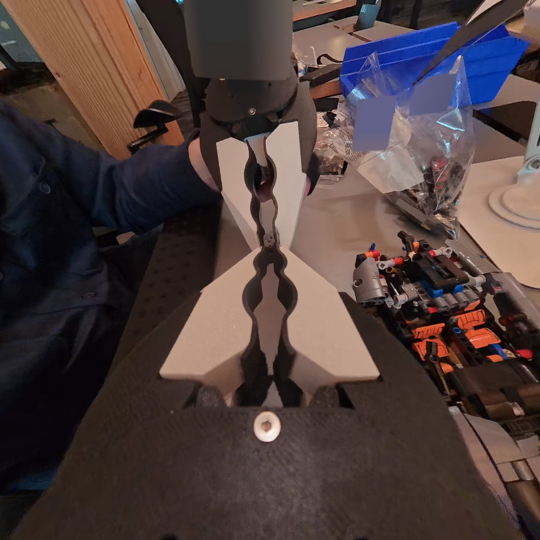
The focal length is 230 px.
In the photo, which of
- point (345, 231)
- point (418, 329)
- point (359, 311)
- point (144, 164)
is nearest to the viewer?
point (359, 311)

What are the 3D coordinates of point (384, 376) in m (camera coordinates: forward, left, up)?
(0.064, -0.032, -0.030)

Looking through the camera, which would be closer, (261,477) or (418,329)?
(261,477)

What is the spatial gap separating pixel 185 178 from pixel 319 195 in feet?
0.701

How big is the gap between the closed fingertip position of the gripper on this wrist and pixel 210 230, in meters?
0.221

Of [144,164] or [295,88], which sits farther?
[144,164]

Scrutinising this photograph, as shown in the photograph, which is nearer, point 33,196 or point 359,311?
point 359,311

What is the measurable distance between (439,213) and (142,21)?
193.41 inches

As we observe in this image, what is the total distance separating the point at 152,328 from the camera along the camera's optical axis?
251mm

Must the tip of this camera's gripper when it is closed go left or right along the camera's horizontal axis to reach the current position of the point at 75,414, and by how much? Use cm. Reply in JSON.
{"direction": "left", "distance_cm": 27.1}

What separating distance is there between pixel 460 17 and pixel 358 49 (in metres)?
3.672

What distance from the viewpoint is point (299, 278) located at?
0.103m

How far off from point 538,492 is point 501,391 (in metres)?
0.050

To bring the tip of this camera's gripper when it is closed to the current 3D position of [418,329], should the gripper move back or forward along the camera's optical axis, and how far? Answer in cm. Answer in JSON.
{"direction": "forward", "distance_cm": 3.7}

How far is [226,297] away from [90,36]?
2.406 ft

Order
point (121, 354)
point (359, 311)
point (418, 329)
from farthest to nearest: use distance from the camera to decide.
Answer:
point (121, 354) > point (418, 329) > point (359, 311)

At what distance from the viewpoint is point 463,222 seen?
11.33 inches

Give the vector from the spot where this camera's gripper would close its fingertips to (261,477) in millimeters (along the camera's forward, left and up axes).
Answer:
(-110, 2, -54)

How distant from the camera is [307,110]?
0.164 m

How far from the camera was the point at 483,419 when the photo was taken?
14.0 cm

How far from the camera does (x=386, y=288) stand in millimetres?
220

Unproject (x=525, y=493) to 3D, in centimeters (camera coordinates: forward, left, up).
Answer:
(12.0, -13.5, -11.8)

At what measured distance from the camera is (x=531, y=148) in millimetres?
295

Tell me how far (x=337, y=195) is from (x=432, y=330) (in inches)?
9.99

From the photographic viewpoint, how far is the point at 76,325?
0.282 metres

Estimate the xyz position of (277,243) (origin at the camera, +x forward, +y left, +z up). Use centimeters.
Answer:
(15.9, -0.5, 1.8)

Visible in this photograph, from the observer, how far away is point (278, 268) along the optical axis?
0.421 feet
